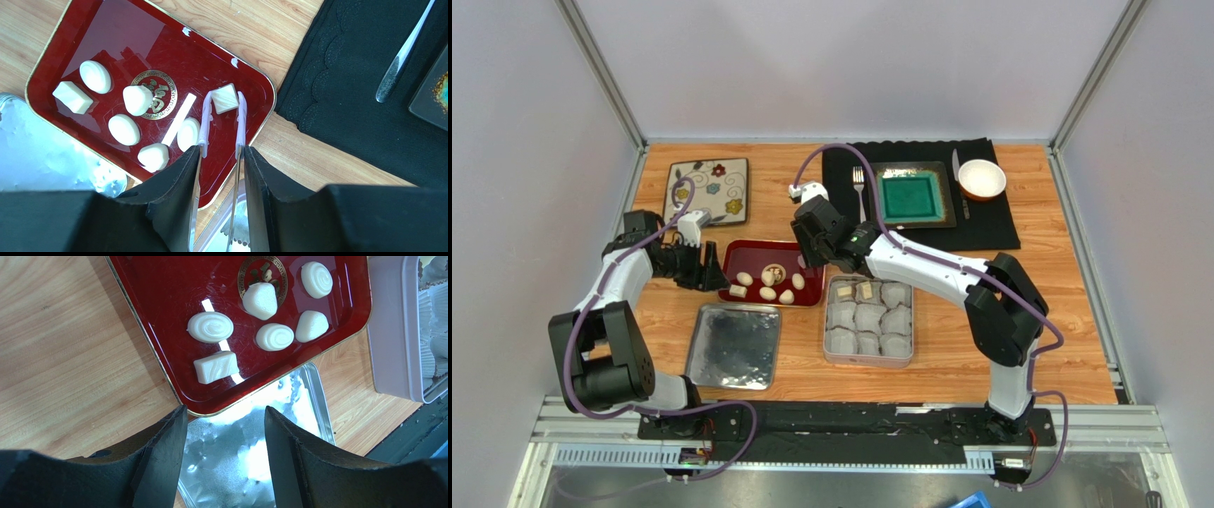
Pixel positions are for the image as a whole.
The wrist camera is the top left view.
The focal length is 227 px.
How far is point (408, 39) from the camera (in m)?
0.227
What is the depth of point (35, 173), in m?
0.268
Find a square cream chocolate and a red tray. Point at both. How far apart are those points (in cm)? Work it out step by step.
Square cream chocolate: at (225, 99), depth ≈ 23.4 cm
Red tray: at (110, 37), depth ≈ 25.1 cm
Gap across the image ≈ 14.7 cm
Depth gap = 25.1 - 23.4 = 1.7 cm
Total distance = √(gap across the image² + depth gap²) = √(14.7² + 1.7²) = 14.8 cm
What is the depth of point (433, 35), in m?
0.225
